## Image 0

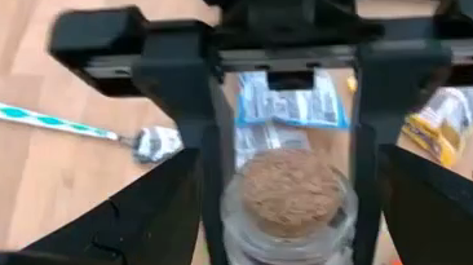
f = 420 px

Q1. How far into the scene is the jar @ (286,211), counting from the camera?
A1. 0.11 m

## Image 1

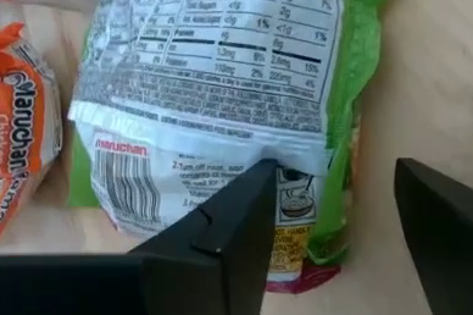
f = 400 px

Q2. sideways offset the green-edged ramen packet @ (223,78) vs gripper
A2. 0.03 m left

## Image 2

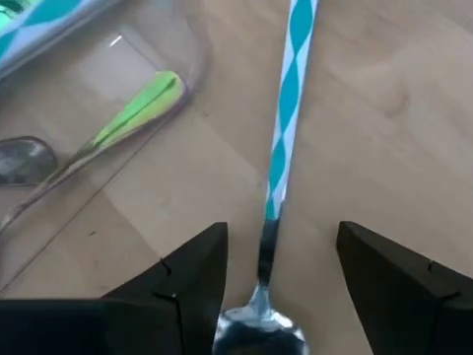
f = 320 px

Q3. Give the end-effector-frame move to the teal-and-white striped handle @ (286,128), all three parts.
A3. 0.00 m right, then 0.03 m up, then 0.02 m forward

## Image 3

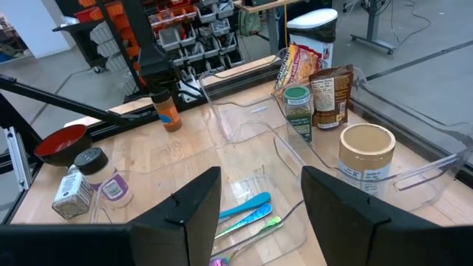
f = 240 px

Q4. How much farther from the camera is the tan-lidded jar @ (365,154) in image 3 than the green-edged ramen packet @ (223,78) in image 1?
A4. 0.15 m

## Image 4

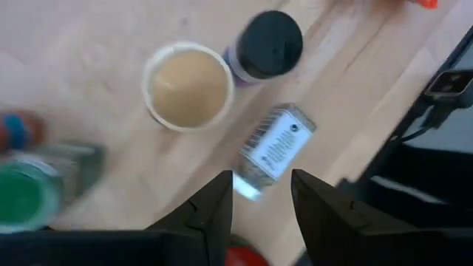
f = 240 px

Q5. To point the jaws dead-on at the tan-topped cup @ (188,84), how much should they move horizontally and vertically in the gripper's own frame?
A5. 0.04 m left, then 0.03 m up

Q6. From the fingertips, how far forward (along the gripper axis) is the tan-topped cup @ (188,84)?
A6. 0.06 m

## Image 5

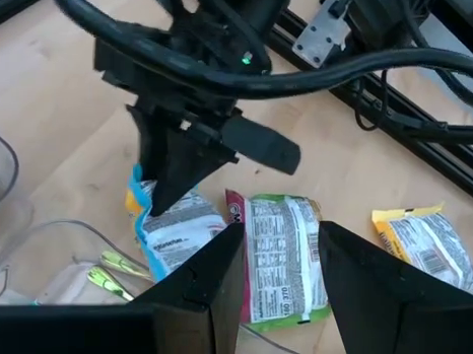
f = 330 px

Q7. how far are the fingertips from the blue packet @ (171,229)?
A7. 0.16 m

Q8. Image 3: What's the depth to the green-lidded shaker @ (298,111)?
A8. 0.40 m

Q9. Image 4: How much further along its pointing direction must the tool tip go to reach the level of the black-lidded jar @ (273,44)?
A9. 0.08 m

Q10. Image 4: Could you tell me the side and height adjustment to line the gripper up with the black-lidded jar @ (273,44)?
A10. 0.01 m right, then 0.06 m up

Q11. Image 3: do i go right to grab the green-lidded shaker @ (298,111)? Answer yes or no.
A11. yes

